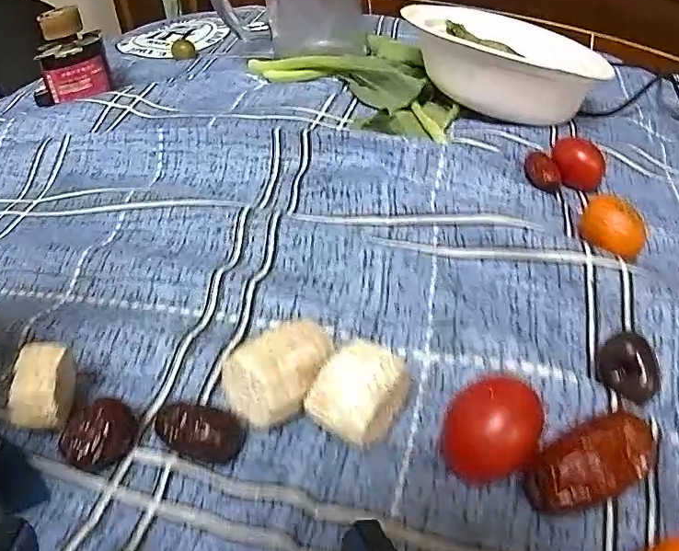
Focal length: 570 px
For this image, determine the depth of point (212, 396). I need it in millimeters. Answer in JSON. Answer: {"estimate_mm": 181}
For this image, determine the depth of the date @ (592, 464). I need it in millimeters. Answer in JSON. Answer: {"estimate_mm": 141}
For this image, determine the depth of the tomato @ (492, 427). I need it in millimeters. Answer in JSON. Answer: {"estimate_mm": 150}
